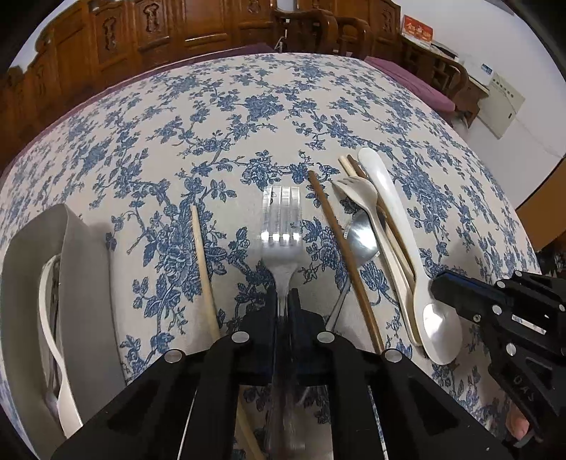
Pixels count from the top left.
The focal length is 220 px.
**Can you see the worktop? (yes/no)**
Yes.

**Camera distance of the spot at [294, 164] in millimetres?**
Approximately 184 millimeters.

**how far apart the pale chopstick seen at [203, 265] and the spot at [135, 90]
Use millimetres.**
Approximately 418 millimeters.

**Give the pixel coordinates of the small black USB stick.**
Can't see any small black USB stick.

